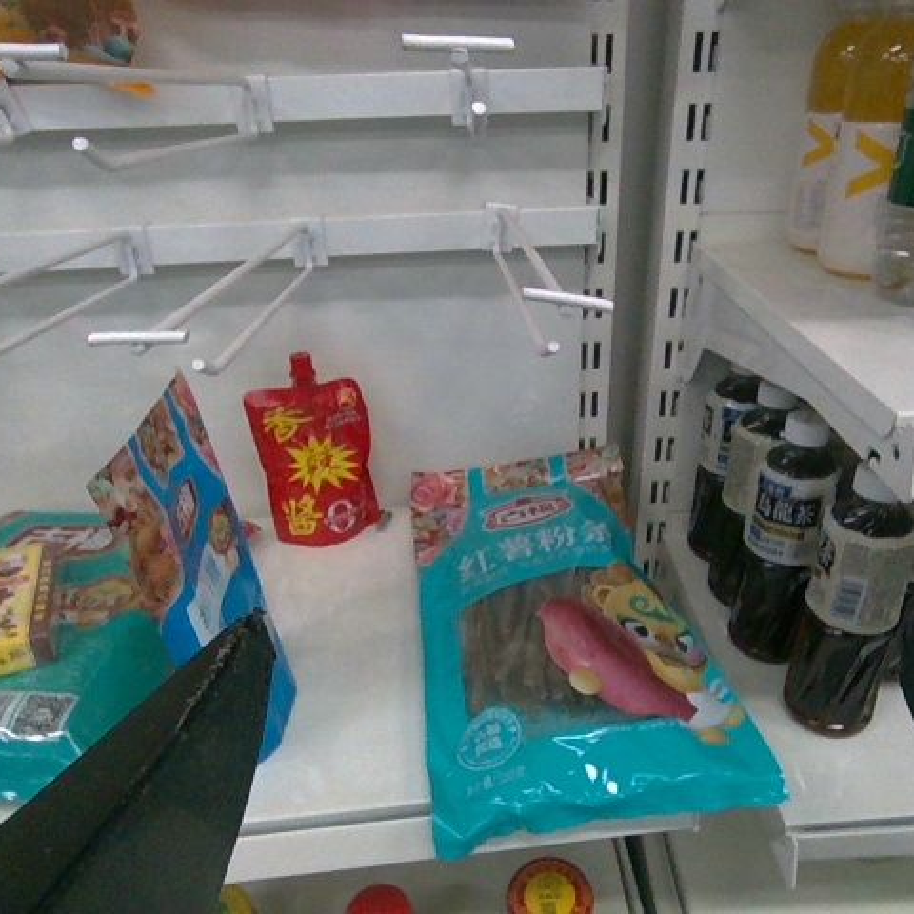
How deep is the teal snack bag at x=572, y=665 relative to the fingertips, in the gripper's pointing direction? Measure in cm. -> 28.7
